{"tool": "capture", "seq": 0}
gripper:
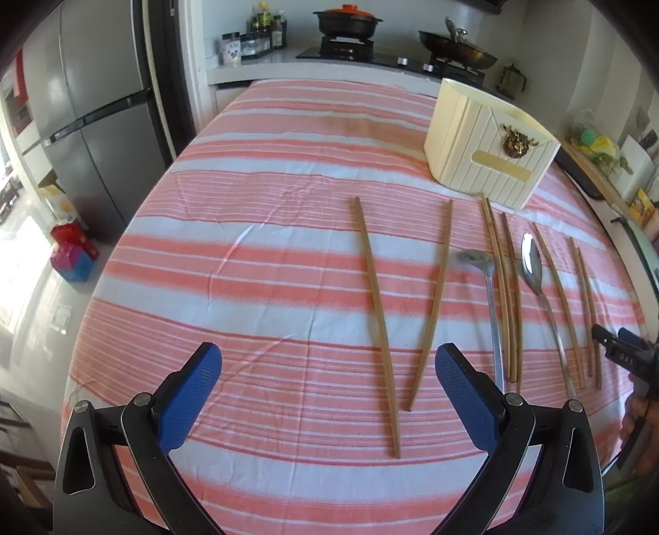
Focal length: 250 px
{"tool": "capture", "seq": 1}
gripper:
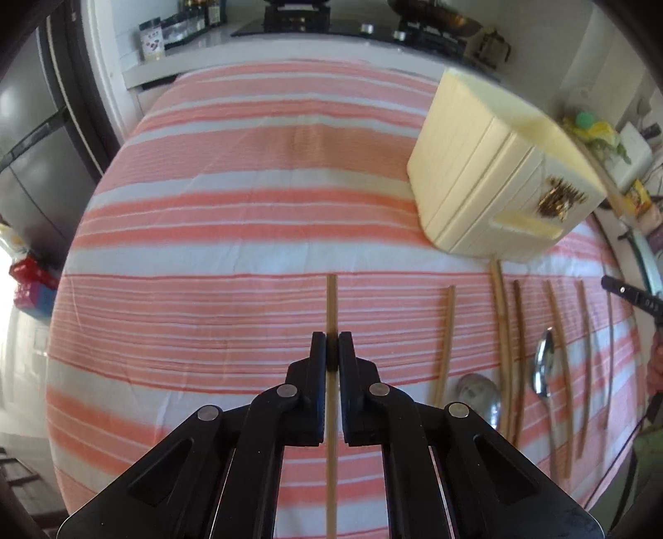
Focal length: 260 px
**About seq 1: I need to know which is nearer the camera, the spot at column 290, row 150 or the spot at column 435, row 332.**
The spot at column 435, row 332.

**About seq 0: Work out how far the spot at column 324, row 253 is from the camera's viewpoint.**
21.6 cm.

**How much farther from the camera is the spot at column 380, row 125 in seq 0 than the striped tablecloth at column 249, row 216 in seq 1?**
17.4 cm.

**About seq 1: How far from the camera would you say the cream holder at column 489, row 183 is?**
13.3 cm.

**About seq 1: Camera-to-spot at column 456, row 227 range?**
17.9 cm.

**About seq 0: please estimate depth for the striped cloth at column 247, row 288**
19.2 cm.

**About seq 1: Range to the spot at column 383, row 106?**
31.8 cm.

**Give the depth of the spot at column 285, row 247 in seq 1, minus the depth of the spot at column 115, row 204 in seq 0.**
-65.2 cm.

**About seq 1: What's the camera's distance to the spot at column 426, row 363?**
16.5 cm.

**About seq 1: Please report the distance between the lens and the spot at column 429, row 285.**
19.3 cm.

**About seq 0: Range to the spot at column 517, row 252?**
23.8 cm.

